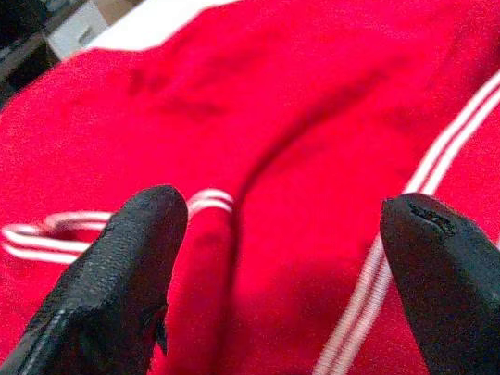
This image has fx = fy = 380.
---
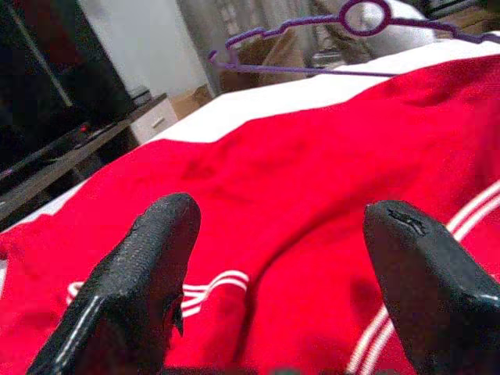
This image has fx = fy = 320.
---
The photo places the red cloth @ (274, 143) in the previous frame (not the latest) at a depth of 17.0cm.
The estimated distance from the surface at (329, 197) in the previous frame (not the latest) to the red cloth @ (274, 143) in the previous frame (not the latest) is 4.1cm.
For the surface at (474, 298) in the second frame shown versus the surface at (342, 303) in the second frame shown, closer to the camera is the surface at (474, 298) in the second frame shown.
